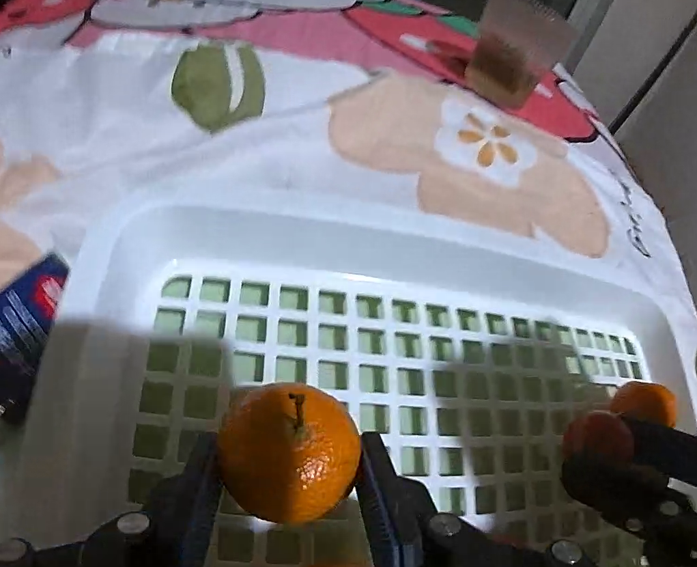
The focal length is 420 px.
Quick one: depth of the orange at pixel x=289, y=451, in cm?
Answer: 9.4 cm
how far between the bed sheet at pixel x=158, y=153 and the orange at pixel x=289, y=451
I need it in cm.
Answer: 17.5 cm
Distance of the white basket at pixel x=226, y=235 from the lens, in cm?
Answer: 16.3 cm
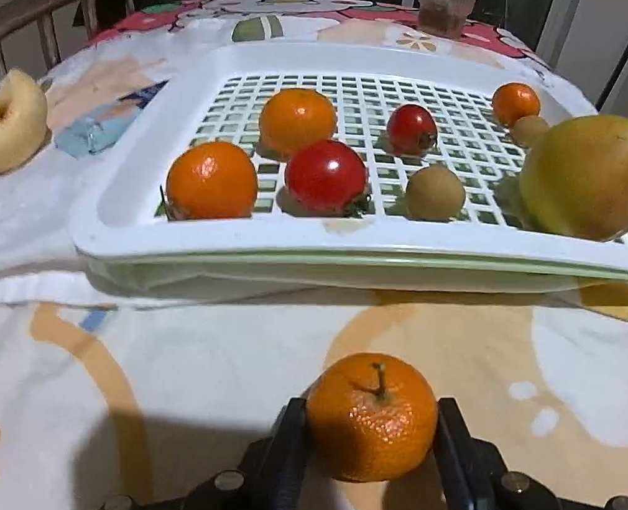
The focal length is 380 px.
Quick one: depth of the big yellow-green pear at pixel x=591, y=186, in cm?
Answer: 13.4 cm
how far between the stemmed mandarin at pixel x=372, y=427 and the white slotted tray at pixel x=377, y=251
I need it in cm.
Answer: 5.7 cm
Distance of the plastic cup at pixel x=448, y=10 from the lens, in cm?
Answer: 44.6 cm
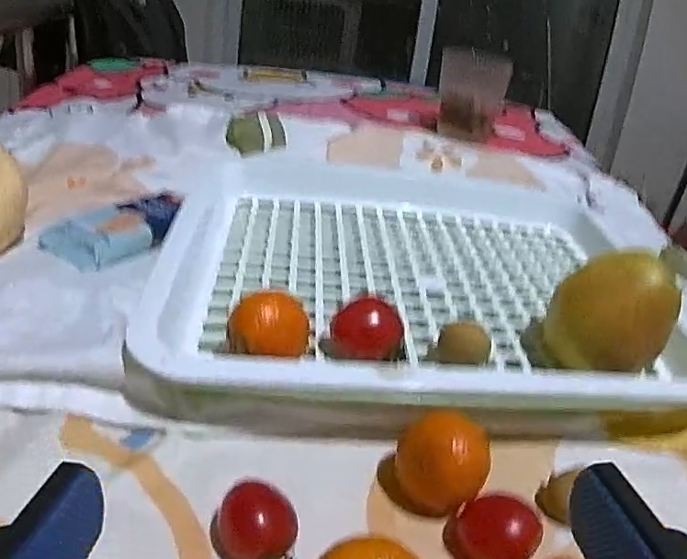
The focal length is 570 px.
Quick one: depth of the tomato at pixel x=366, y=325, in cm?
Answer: 26.4 cm
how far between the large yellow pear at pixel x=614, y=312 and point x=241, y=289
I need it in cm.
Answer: 20.3 cm
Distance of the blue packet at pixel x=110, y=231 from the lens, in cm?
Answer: 34.3 cm
